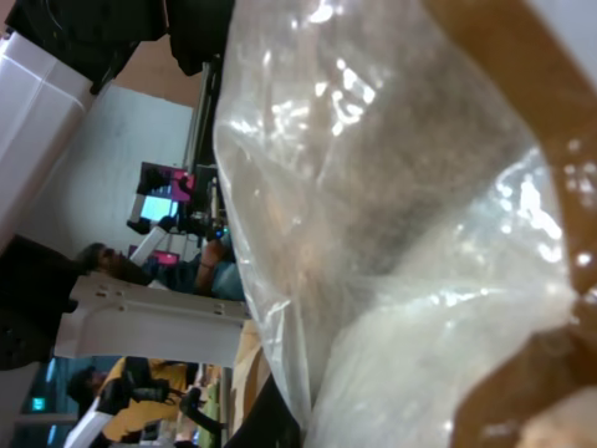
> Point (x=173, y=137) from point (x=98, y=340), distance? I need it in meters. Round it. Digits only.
2.9
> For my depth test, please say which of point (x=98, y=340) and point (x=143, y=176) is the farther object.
point (x=143, y=176)
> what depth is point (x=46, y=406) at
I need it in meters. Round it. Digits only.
2.7
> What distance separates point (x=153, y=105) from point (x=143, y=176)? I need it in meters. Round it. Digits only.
0.8
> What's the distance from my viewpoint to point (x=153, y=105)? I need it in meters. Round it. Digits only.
3.3
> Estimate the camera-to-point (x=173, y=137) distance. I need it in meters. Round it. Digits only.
3.1
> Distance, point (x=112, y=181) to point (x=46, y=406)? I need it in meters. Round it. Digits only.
1.6
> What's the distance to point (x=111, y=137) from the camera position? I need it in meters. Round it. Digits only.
3.3
